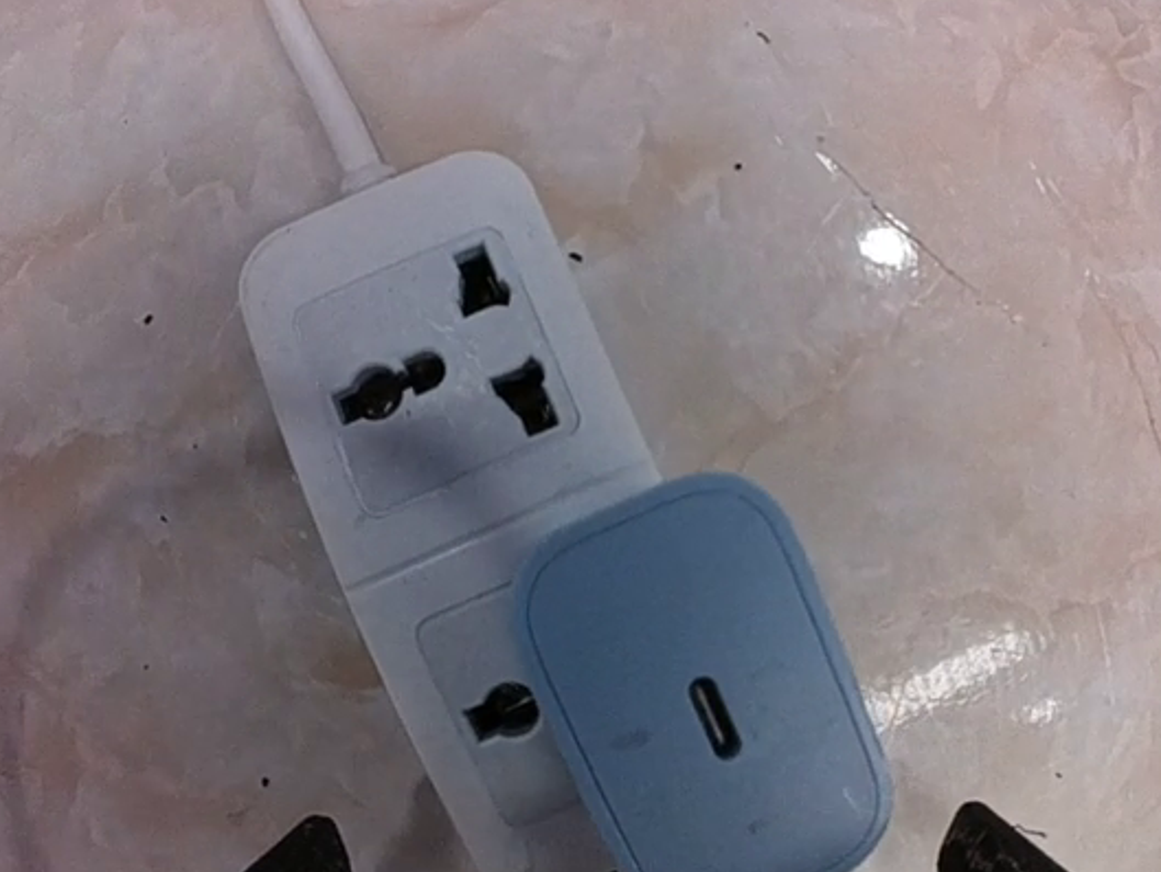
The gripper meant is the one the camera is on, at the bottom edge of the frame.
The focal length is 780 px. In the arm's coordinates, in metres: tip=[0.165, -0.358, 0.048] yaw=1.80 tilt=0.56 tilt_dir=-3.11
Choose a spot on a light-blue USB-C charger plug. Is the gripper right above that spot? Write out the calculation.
Light-blue USB-C charger plug: pixel (699, 703)
Going straight down, the gripper lands at: (644, 857)
Gap right in the picture ~ 0.002 m
Gap up in the picture ~ 0.027 m
Picture right, in the arm's axes = (cos(yaw), sin(yaw)) = (cos(1.80), sin(1.80)) = (-0.227, 0.974)
Picture up, in the arm's axes = (-sin(yaw), cos(yaw)) = (-0.974, -0.227)
Move = gap right * picture right + gap up * picture up = 0.002 * (-0.227, 0.974) + 0.027 * (-0.974, -0.227) = (-0.027, -0.004) m
New position = tip + move = (0.165, -0.358) + (-0.027, -0.004) = (0.138, -0.362) m
Length of the move = sqrt((-0.027)**2 + (-0.004)**2) = 0.027 m
Lined up (within 0.02 m)? 0.027 >= 0.02, so no
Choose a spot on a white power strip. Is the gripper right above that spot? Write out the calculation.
White power strip: pixel (402, 418)
Going straight down, the gripper lands at: (644, 857)
Gap right in the picture ~ -0.031 m
Gap up in the picture ~ 0.061 m
Picture right, in the arm's axes = (cos(yaw), sin(yaw)) = (cos(1.80), sin(1.80)) = (-0.227, 0.974)
Picture up, in the arm's axes = (-sin(yaw), cos(yaw)) = (-0.974, -0.227)
Move = gap right * picture right + gap up * picture up = -0.031 * (-0.227, 0.974) + 0.061 * (-0.974, -0.227) = (-0.052, -0.044) m
New position = tip + move = (0.165, -0.358) + (-0.052, -0.044) = (0.113, -0.402) m
Length of the move = sqrt((-0.052)**2 + (-0.044)**2) = 0.068 m
Lined up (within 0.02 m)? 0.068 >= 0.02, so no
